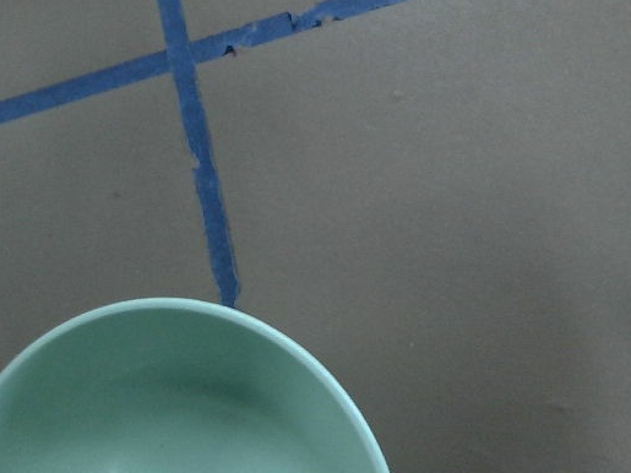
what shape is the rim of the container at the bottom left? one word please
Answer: round
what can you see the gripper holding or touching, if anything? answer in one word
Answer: nothing
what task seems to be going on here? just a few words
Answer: unclear, maybe moving a bowl
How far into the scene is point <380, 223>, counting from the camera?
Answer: 21.2 cm
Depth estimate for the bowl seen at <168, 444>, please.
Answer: 19.7 cm
